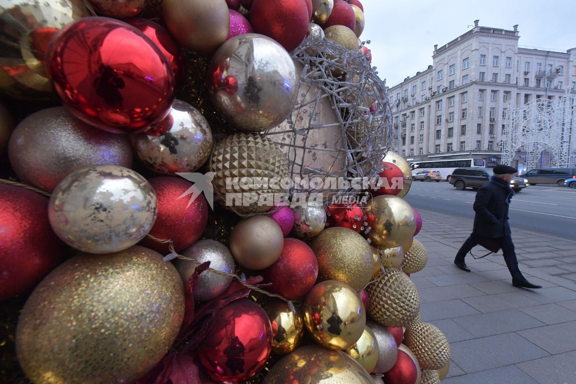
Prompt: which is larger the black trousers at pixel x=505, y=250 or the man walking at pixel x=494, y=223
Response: man walking

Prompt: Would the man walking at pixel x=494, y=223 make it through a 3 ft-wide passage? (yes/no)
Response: Yes.

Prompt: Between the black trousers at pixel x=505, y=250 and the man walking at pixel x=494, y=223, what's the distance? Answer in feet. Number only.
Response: 1.3

